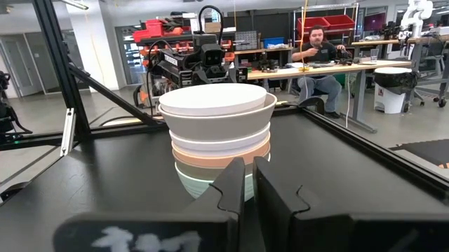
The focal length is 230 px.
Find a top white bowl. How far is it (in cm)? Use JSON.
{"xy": [209, 100], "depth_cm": 29.0}
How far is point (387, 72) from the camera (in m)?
2.808
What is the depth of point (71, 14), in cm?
457.9
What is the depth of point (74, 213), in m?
0.377
